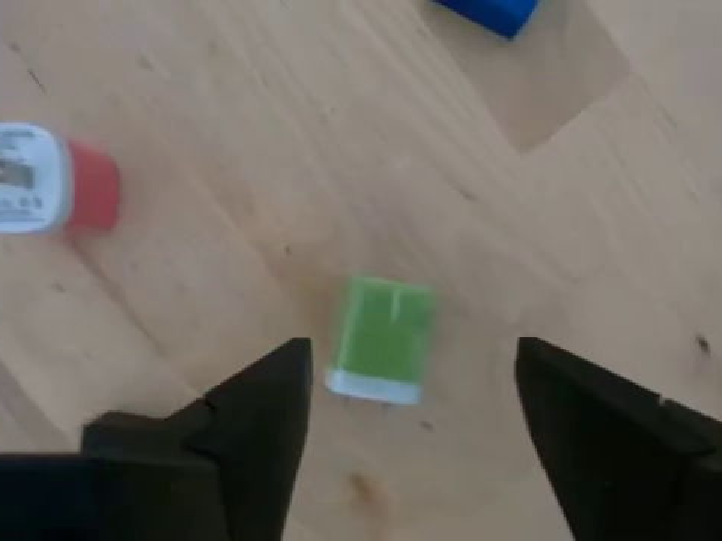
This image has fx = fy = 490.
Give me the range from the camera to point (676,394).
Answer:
approx. 174 mm
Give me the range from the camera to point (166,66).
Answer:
approx. 166 mm
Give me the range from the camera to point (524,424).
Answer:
approx. 174 mm
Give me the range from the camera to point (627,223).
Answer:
approx. 170 mm
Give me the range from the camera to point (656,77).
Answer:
approx. 167 mm
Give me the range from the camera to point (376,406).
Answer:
approx. 174 mm
